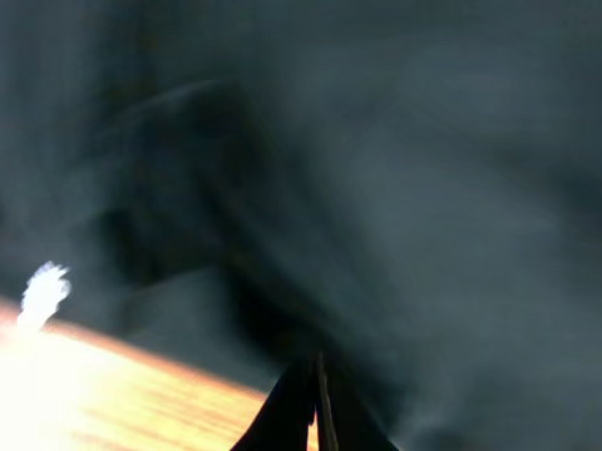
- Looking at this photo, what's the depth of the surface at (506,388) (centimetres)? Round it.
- Estimated at 13 centimetres.
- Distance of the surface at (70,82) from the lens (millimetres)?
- About 115 millimetres.
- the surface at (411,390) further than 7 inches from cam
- no
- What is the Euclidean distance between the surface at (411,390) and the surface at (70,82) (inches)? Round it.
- It comes to 6 inches.
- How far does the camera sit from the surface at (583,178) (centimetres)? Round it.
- Somewhere near 10 centimetres.
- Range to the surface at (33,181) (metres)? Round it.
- Approximately 0.13 metres.
